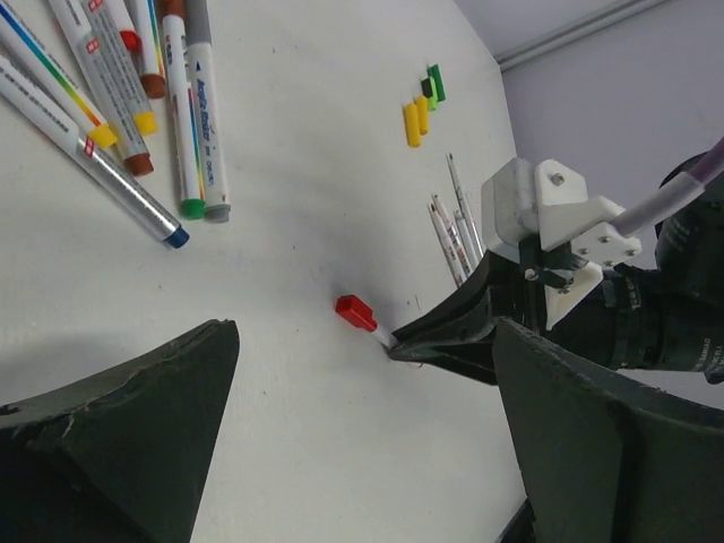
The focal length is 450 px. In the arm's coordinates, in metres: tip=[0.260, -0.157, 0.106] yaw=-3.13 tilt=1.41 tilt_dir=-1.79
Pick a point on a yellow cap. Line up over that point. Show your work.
Yellow cap: at (147, 125)
Going straight down, the gripper lands at: (195, 361)
Error right in the image: about -0.050 m
Error up in the image: about 0.093 m
Image right, in the arm's axes = (cos(yaw), sin(yaw)) = (cos(-3.13), sin(-3.13)) = (-1.000, -0.012)
Image up, in the arm's axes = (-sin(yaw), cos(yaw)) = (0.012, -1.000)
Move = error right * image right + error up * image up = -0.050 * (-1.000, -0.012) + 0.093 * (0.012, -1.000) = (0.051, -0.092) m
New position = tip + move = (0.260, -0.157) + (0.051, -0.092) = (0.311, -0.249) m
Length of the move = sqrt(0.051^2 + (-0.092)^2) = 0.105 m
Lined up before moving (within 0.02 m)? 0.105 >= 0.02, so no
